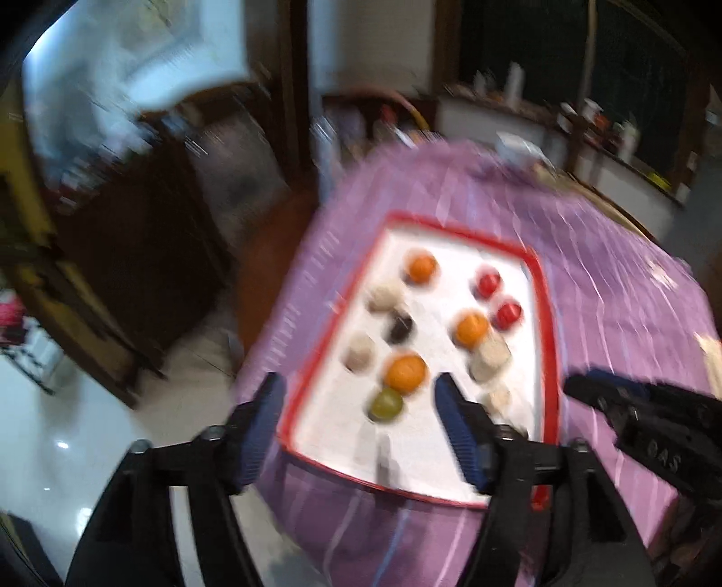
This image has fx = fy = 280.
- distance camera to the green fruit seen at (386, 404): 0.19 m
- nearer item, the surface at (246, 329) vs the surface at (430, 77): The surface at (246, 329)
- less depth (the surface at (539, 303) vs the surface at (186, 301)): The surface at (539, 303)
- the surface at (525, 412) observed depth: 0.20 m
